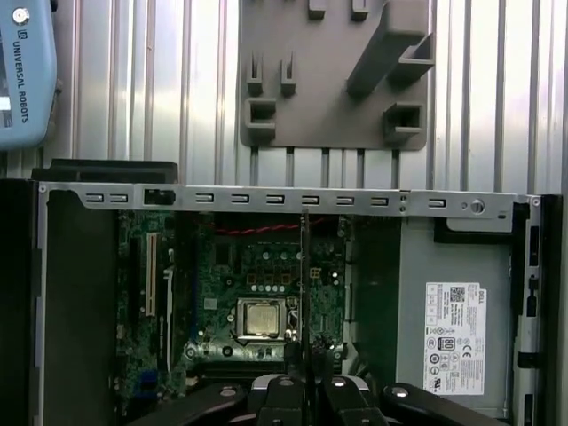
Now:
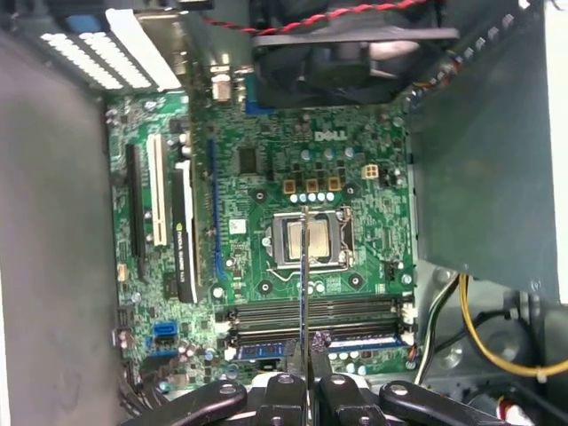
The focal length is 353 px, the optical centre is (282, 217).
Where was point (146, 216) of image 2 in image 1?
[142, 292]
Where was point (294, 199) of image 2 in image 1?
[254, 288]
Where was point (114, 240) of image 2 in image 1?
[116, 306]
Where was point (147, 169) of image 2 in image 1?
[145, 255]
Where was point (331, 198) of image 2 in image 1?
[282, 290]
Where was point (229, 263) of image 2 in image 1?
[201, 332]
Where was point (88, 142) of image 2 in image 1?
[103, 237]
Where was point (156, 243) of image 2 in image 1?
[147, 314]
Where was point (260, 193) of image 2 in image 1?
[229, 279]
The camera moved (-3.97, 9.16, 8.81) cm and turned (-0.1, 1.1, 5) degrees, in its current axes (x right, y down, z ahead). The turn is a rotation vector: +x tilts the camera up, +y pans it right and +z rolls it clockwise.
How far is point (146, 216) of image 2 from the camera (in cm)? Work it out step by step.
In image 1: (142, 292)
Lens distortion: small
Corrected for the turn = (142, 292) rotated by (0.1, -1.1, -5) degrees = (141, 304)
Disparity in y = 304 - 216 = 88 px
Pixels from centre = 304 - 217 = 87 px
Depth = (focal length * move down - pixels from centre * move ahead) / disparity = (353 * 9.16 - 87 * 8.81) / 88 = (3233.48 - 766.47) / 88 = 2467.01 / 88 = 28.0 cm
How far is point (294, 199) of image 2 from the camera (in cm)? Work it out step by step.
In image 1: (254, 288)
Lens distortion: small
Corrected for the turn = (254, 288) rotated by (0.1, -1.1, -5) degrees = (253, 290)
Disparity in y = 290 - 199 = 91 px
Pixels from centre = 290 - 217 = 73 px
Depth = (focal length * move down - pixels from centre * move ahead) / disparity = (353 * 9.16 - 73 * 8.81) / 91 = (3233.48 - 643.13) / 91 = 2590.35 / 91 = 28.5 cm
